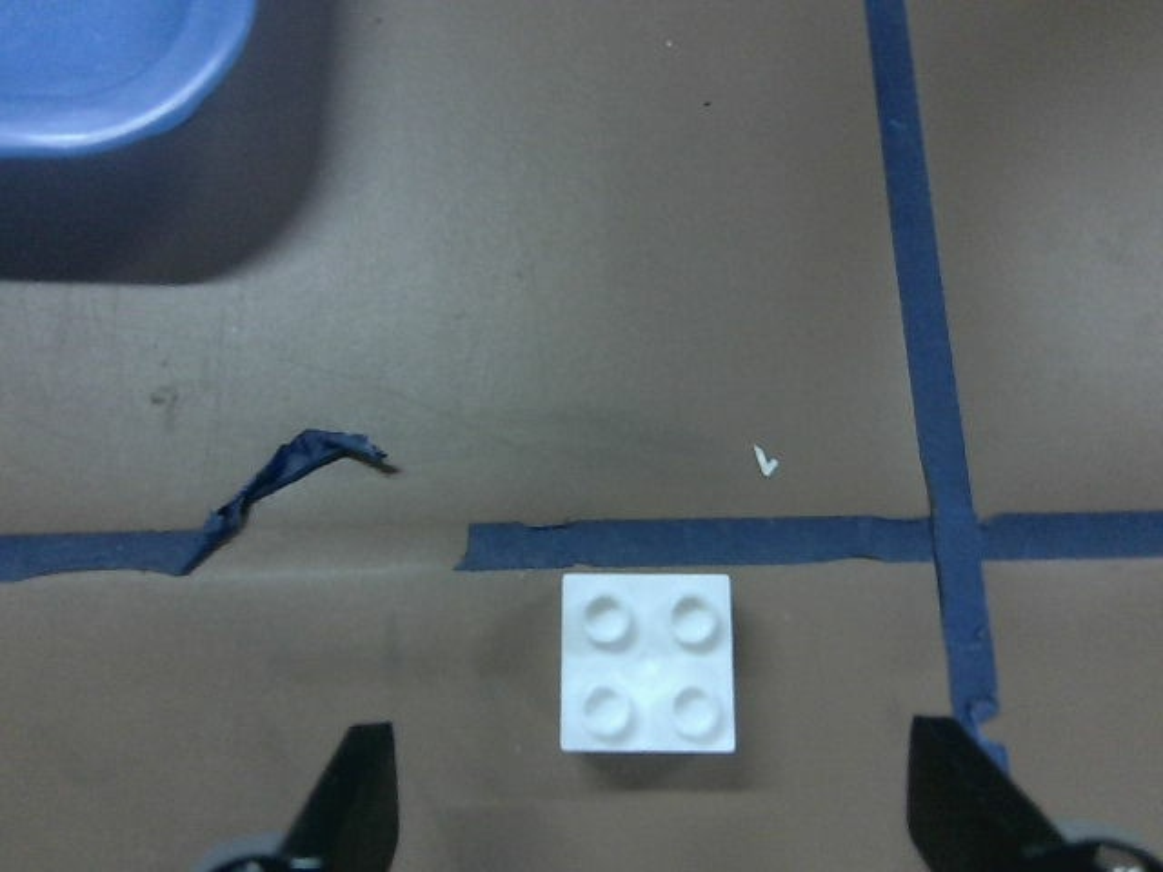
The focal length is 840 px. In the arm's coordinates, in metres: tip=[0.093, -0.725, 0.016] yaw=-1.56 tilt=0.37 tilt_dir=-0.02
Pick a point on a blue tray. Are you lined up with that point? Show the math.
Blue tray: pixel (99, 73)
Where the gripper would land: (649, 745)
Offset right in the picture: about -0.130 m
Offset up in the picture: about 0.156 m
Picture right, in the arm's axes = (cos(yaw), sin(yaw)) = (cos(-1.56), sin(-1.56)) = (0.011, -1.000)
Picture up, in the arm's axes = (-sin(yaw), cos(yaw)) = (1.000, 0.011)
Move = offset right * picture right + offset up * picture up = -0.130 * (0.011, -1.000) + 0.156 * (1.000, 0.011) = (0.155, 0.132) m
Target = tip + move = (0.093, -0.725) + (0.155, 0.132) = (0.248, -0.593) m
Distance to move = sqrt(0.155^2 + 0.132^2) = 0.204 m
Lined up (within 0.02 m)? 0.204 >= 0.02, so no
